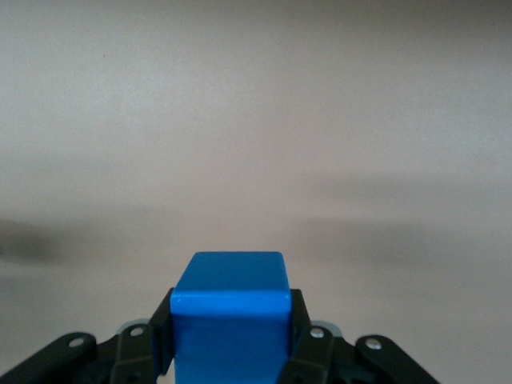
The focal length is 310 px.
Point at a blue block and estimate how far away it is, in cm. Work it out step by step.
Pixel: (230, 298)
Endpoints: (172, 317), (290, 317)
Apparent span = 290 - 172 = 118 px
Actual span ≈ 4.9 cm
Distance = focal length × actual span / apparent span = 310 × 4.9 / 118 = 12.9 cm
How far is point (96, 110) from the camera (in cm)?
41.0
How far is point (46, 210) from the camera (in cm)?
44.1
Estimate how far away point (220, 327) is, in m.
0.13
